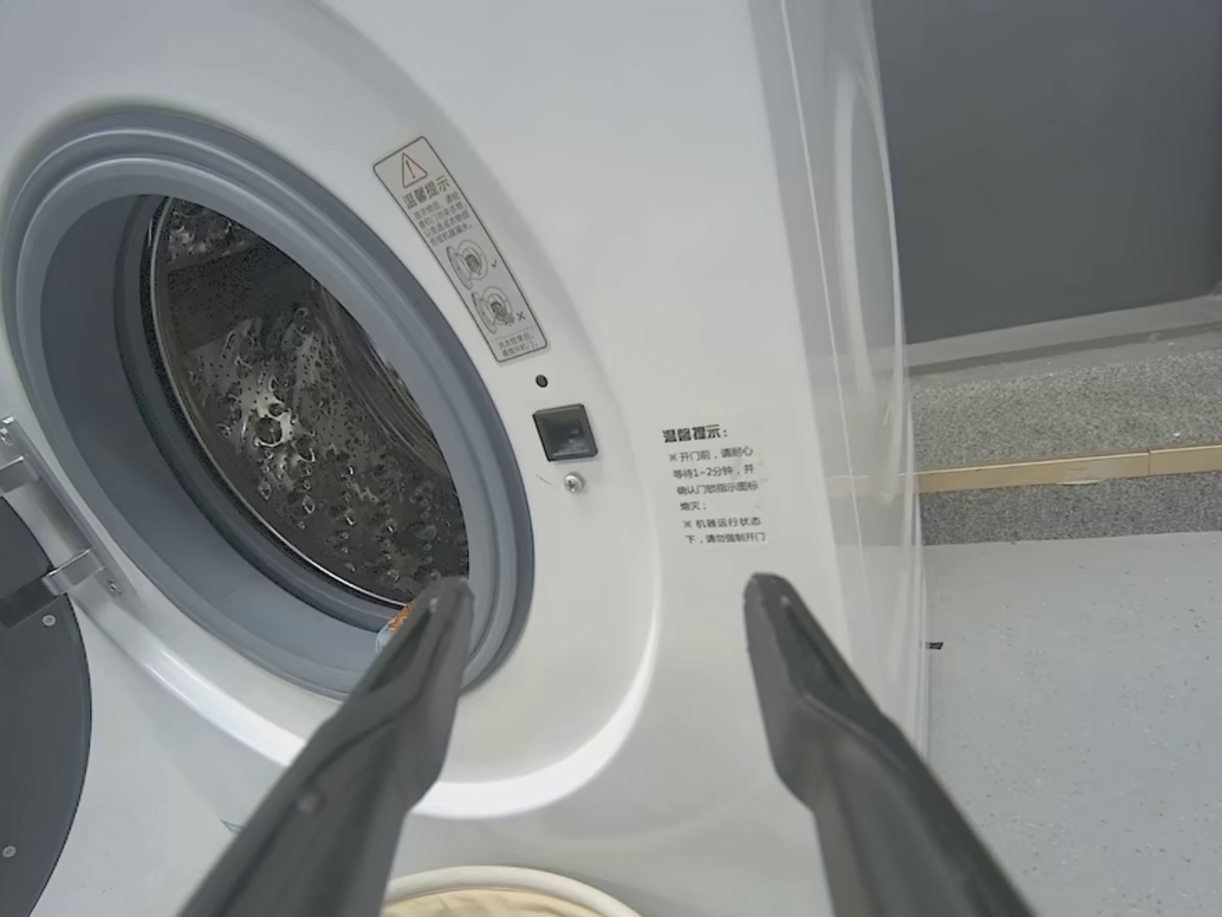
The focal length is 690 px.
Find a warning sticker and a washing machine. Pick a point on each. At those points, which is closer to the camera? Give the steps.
Warning sticker: pixel (412, 171), depth ≈ 24.2 cm
Washing machine: pixel (369, 296), depth ≈ 27.3 cm
Comparison: 24.2 < 27.3
Closer: warning sticker
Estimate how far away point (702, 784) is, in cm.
32.9
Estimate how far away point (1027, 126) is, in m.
0.936
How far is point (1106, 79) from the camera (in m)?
0.882
